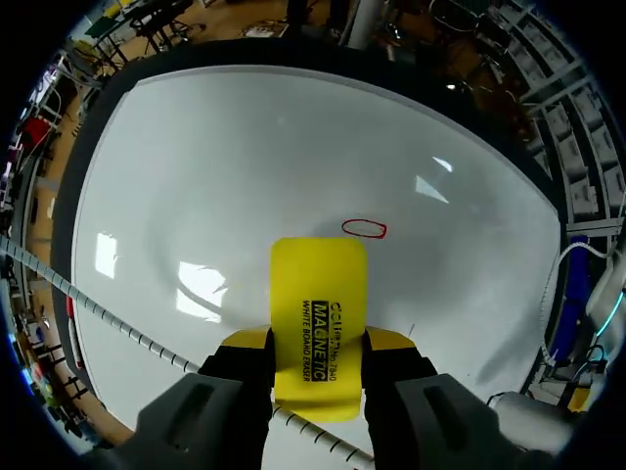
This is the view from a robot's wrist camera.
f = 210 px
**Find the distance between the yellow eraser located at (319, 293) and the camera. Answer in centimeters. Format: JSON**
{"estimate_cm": 9.2}

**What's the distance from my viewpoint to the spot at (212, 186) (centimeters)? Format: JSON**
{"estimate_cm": 15.8}

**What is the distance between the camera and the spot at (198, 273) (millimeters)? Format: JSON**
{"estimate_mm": 153}

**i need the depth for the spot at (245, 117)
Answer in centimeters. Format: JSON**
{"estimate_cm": 16.3}

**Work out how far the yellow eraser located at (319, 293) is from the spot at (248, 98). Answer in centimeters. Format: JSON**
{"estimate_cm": 19.5}

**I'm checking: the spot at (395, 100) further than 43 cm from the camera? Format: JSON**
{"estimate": false}

